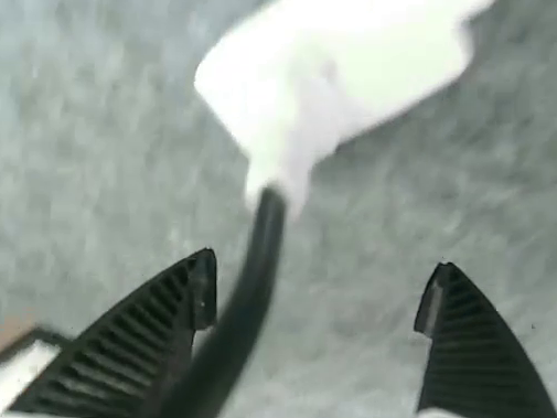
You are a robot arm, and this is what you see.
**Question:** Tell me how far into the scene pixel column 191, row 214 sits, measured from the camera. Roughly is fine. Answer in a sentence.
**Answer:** It's about 15 cm away.

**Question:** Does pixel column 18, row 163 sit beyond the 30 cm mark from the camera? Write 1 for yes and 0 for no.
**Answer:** 0

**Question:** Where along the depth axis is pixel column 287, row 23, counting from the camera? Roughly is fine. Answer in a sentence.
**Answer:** It's about 11 cm away.

